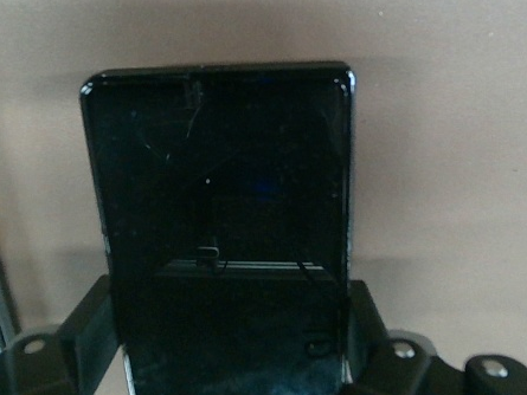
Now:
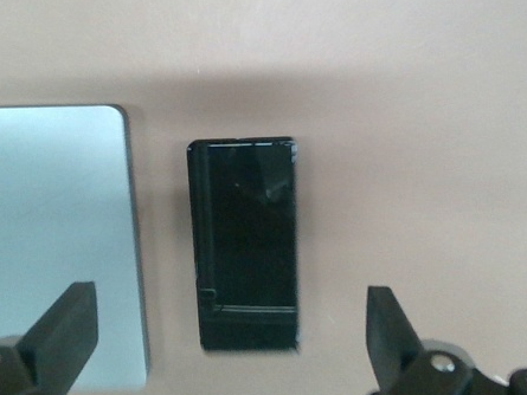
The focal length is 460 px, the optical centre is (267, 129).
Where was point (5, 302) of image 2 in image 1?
out of view
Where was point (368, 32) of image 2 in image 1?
out of view
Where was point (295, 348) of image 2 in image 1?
out of view
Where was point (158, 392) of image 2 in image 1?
out of view
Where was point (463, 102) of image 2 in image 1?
out of view
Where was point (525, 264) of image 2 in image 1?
out of view
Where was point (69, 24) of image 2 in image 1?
out of view
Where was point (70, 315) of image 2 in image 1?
on the gripper
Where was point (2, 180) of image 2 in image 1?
out of view
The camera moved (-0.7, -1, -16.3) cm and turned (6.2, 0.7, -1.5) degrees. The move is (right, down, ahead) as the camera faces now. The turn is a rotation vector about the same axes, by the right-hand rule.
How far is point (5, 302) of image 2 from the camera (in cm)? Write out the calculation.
In image 1: out of view, so can't triangulate
Depth by eye ~ 31.3 cm
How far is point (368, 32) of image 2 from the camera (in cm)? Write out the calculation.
In image 1: out of view, so can't triangulate
Depth by eye ~ 28.3 cm
